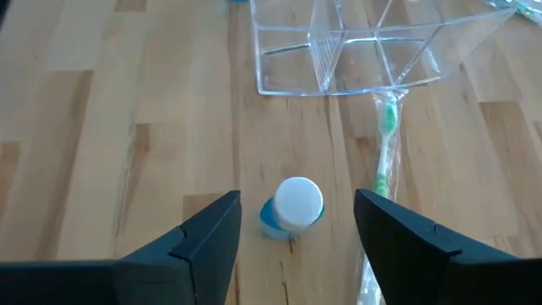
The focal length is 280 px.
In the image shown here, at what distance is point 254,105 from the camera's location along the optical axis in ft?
0.778

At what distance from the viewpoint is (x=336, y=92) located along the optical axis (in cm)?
24.5

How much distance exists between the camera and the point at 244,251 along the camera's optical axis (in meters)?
0.197

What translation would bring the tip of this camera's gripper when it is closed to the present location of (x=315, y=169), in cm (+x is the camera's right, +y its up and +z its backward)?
(2.1, 0.5, -11.1)

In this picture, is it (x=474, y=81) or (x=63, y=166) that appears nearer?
(x=63, y=166)

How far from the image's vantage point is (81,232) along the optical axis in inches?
7.64

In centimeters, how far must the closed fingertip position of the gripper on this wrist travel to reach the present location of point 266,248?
10.4

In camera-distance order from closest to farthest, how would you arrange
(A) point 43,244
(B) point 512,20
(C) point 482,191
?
(A) point 43,244
(C) point 482,191
(B) point 512,20

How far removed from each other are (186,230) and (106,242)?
163 millimetres

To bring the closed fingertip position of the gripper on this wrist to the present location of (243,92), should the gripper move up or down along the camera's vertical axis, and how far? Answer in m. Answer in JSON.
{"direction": "up", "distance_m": 0.071}

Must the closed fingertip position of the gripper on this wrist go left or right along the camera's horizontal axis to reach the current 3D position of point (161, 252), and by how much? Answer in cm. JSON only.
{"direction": "left", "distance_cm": 3.5}

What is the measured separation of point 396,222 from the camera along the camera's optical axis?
7.6 cm

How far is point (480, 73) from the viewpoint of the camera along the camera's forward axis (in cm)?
25.7

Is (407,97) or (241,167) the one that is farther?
(407,97)

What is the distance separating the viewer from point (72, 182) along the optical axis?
0.207 m

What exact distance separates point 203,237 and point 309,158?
164 mm

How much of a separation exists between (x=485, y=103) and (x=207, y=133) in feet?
0.818

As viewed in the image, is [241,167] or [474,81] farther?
[474,81]

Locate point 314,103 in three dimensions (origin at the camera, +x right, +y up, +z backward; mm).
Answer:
(33, 42, -240)

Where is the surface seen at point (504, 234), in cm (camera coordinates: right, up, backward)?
(17.4, -6.3, -20.7)

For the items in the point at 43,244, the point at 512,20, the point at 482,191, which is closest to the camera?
the point at 43,244

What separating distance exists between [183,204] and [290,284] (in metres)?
0.097

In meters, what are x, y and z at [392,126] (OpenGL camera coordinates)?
(0.099, 0.022, -0.234)

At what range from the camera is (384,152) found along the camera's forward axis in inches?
8.91

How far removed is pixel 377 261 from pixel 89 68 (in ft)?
0.904

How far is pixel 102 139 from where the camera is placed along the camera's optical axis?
0.723 ft

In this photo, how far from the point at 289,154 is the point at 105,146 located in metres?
0.148
